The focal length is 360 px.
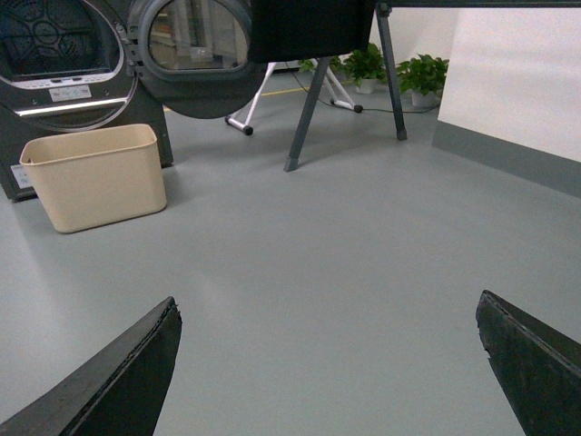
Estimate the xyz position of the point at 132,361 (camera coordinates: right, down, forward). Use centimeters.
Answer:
(-3.3, 2.9, 7.6)

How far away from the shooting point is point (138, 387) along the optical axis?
7.8cm

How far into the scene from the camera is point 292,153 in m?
1.42

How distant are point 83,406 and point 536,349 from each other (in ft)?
0.30

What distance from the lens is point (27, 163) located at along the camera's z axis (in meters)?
1.00

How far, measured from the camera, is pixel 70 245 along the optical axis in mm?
1045

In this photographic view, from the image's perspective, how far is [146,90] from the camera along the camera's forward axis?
117.8cm

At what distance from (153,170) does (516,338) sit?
1.12 m

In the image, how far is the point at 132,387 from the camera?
75mm

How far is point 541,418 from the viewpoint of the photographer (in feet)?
0.26

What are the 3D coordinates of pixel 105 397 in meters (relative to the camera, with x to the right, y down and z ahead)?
(-0.035, 0.033, 0.067)

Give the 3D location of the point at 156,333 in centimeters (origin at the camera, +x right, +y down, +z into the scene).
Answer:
(-3.2, 2.6, 8.5)

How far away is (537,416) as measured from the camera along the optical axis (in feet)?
0.26

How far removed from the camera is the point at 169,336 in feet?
0.30
